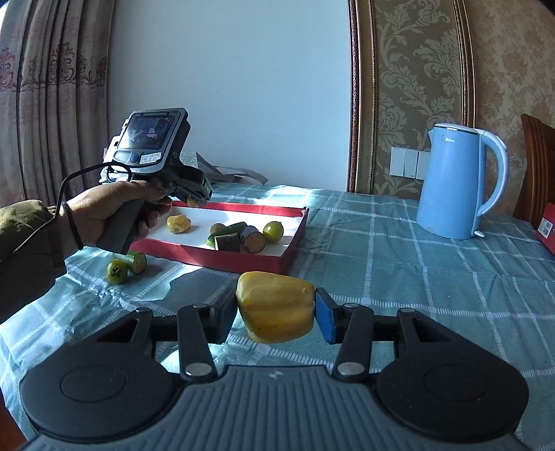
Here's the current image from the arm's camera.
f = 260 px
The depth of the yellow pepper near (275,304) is 0.120 m.
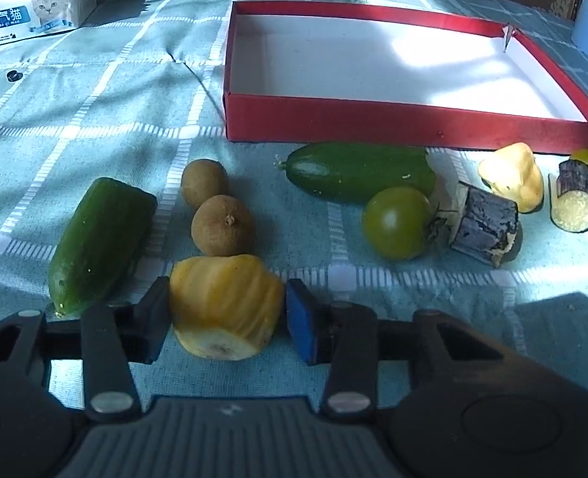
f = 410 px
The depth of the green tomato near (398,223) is 0.176 m.
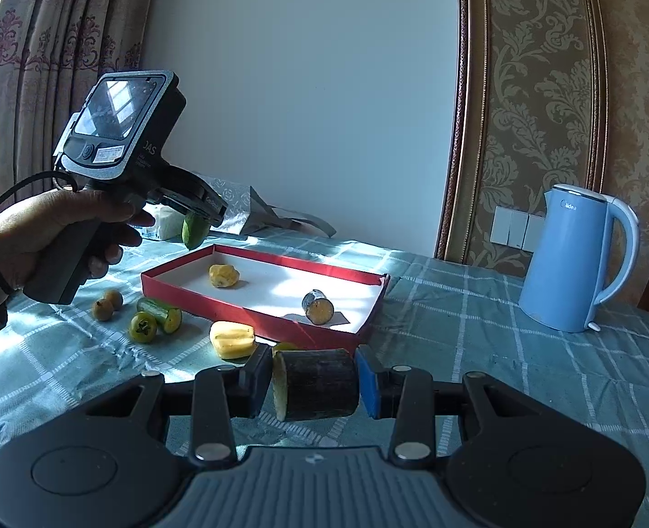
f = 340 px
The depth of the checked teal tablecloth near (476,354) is 0.382 m.
